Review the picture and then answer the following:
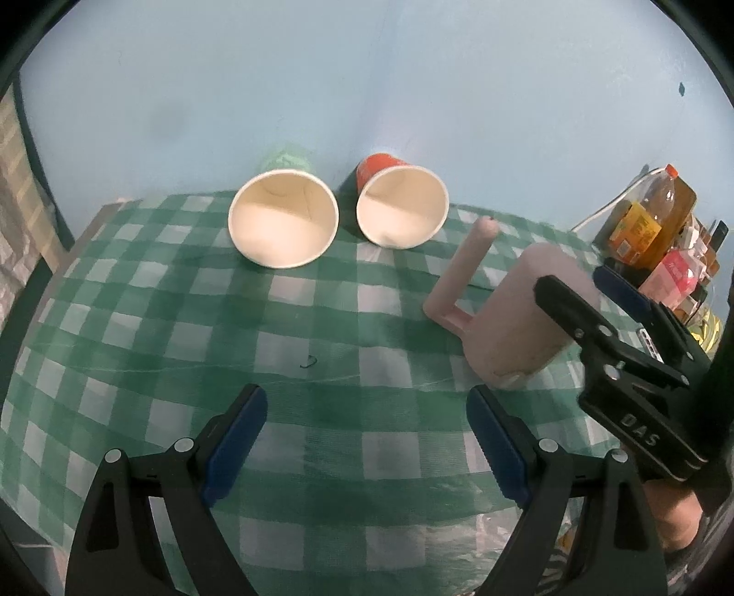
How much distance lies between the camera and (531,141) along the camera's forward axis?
286 millimetres

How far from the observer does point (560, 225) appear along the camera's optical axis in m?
0.410

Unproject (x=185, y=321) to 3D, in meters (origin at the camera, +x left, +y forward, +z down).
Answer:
(0.133, 0.179, 0.010)

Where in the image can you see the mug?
(528, 321)

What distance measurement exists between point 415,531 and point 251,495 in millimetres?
95

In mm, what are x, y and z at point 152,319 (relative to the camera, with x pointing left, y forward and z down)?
(163, 173, 9)

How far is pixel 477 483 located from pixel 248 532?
142 millimetres

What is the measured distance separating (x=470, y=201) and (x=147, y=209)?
434mm

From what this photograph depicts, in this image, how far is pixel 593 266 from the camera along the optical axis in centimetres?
37.1

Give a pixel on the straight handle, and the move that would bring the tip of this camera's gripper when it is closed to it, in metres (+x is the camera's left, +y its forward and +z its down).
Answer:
[464, 271], offset (-0.069, 0.056, -0.061)

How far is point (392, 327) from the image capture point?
0.698 feet

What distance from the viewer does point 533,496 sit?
0.049m

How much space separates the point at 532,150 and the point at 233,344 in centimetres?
42.5

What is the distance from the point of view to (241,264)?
0.736ft

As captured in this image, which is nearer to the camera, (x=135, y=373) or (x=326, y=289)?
(x=135, y=373)

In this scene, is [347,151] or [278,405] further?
[347,151]

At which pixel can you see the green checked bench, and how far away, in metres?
(321,413), 0.161 metres

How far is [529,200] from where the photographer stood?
1.206 ft

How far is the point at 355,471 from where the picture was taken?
14.3 cm
